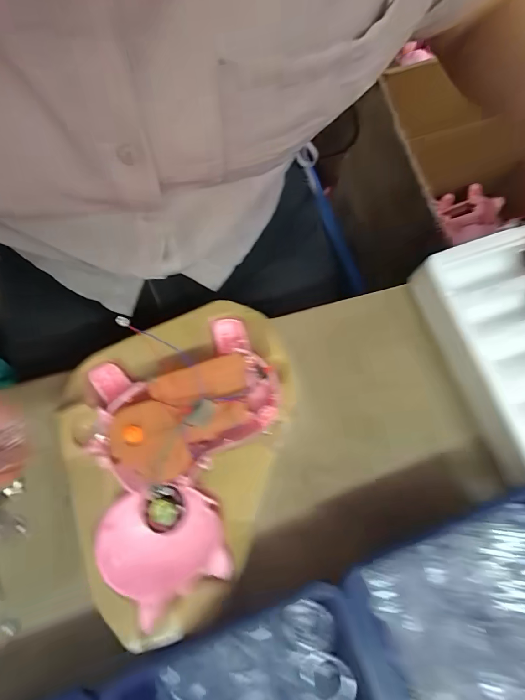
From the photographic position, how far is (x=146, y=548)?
8.78 inches

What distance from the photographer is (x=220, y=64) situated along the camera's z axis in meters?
0.17

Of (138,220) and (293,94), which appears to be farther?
(138,220)

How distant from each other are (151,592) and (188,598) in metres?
0.02

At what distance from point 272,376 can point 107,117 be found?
0.569 feet

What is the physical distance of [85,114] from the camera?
0.547 feet

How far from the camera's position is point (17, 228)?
0.25 metres

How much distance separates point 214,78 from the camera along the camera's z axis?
17.4 centimetres

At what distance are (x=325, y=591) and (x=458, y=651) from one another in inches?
3.30

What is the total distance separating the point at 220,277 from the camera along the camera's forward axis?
1.134 ft

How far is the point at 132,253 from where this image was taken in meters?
0.27

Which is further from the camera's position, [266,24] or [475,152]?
[475,152]

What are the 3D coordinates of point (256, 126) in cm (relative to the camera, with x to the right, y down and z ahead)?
(-0.4, -12.6, 20.0)

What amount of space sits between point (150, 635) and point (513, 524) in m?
0.22

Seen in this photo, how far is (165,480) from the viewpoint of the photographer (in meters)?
0.22

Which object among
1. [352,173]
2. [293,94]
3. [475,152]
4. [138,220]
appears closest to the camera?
[293,94]

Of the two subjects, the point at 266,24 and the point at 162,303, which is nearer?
the point at 266,24

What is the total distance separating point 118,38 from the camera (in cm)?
14.8

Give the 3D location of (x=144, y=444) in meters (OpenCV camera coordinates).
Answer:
(-0.072, 0.057, 0.218)

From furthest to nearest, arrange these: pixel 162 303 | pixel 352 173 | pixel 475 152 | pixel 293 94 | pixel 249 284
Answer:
pixel 352 173 → pixel 475 152 → pixel 249 284 → pixel 162 303 → pixel 293 94

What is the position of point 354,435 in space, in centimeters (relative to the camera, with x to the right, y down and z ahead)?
(7.0, 6.7, 29.3)

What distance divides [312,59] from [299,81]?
0.01 meters

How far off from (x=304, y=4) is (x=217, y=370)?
0.19 metres
